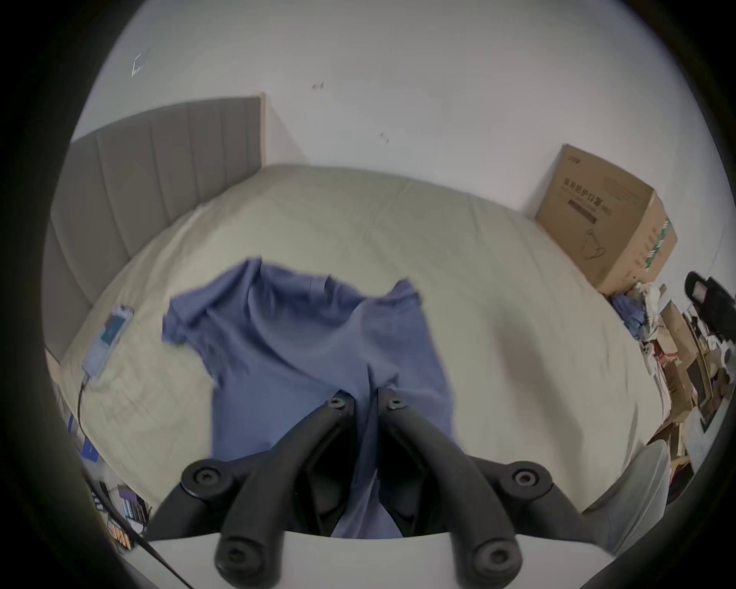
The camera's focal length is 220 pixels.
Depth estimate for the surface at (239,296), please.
approx. 27.8 centimeters
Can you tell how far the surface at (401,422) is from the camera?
approx. 7.4 centimeters
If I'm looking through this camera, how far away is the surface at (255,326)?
approx. 24.9 centimeters
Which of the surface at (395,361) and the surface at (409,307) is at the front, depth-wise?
the surface at (395,361)
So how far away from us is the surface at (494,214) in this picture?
approx. 76.7 centimeters
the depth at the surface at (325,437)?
approx. 6.7 centimeters
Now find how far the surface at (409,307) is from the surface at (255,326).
approx. 21.9 centimeters
